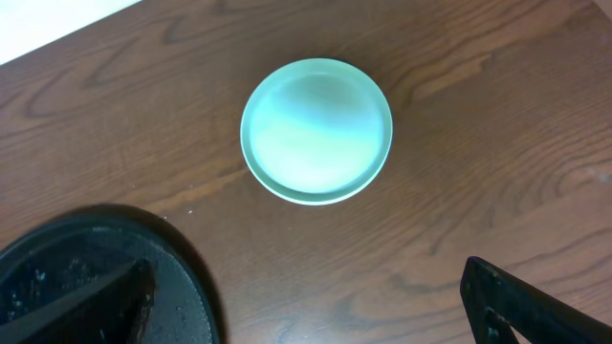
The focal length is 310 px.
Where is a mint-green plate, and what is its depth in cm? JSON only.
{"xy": [317, 124], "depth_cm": 40.0}
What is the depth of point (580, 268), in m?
0.343
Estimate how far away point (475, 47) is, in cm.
41.4
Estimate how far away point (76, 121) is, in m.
0.453
